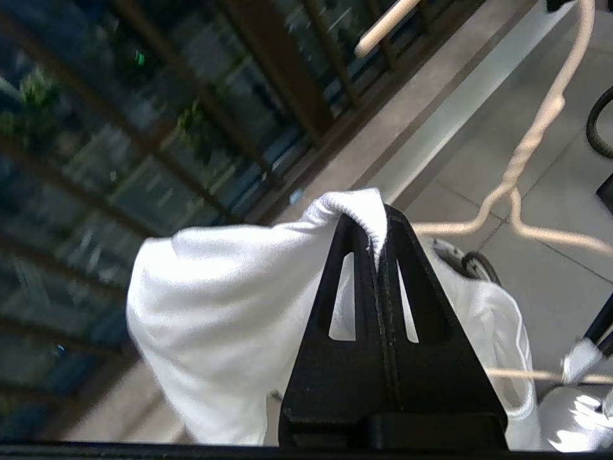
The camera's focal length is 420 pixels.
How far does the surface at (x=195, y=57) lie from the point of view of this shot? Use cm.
roughly 74.1 cm

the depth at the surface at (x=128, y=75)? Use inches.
roughly 27.0 in

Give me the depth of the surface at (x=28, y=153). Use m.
roughly 0.656 m

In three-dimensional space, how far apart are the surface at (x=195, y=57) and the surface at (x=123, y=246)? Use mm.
roughly 390 mm

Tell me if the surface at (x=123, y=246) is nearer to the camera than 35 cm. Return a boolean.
false

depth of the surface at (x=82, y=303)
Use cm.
roughly 86.5 cm

